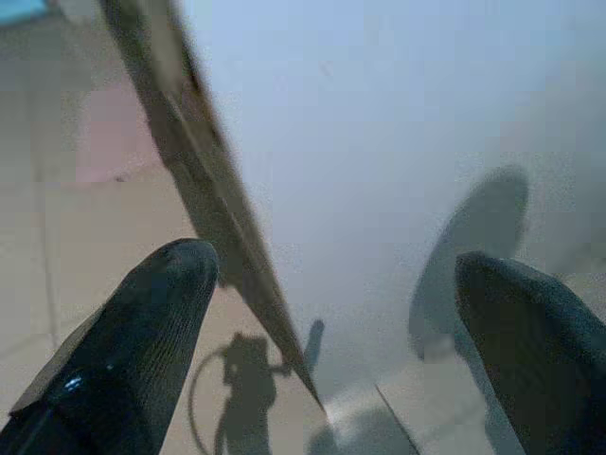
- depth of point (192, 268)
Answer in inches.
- The depth is 3.4in.
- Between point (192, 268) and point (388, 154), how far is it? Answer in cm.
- Around 15.9cm.
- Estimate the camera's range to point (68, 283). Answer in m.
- Estimated at 0.907m.
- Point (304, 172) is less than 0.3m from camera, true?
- yes
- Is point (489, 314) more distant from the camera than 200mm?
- no
